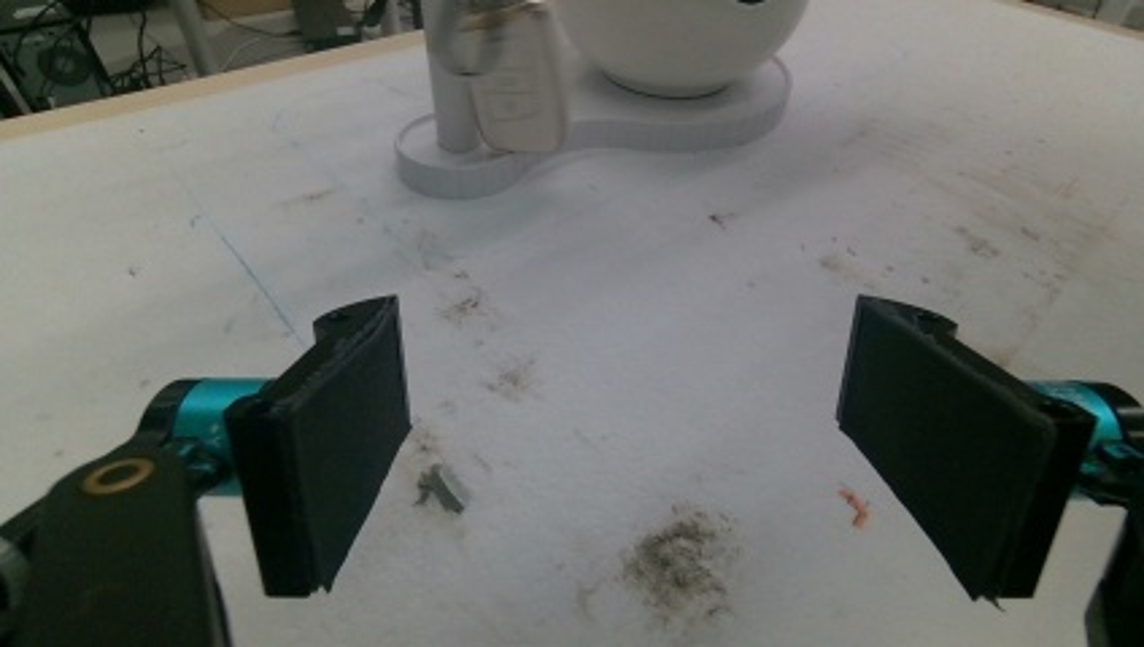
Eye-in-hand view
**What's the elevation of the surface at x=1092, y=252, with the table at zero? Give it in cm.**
about 0.0cm

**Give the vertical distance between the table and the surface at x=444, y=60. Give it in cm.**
about 5.4cm

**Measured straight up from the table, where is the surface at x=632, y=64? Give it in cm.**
about 3.5cm

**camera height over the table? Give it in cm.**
about 14.7cm

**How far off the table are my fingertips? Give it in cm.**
about 6.3cm

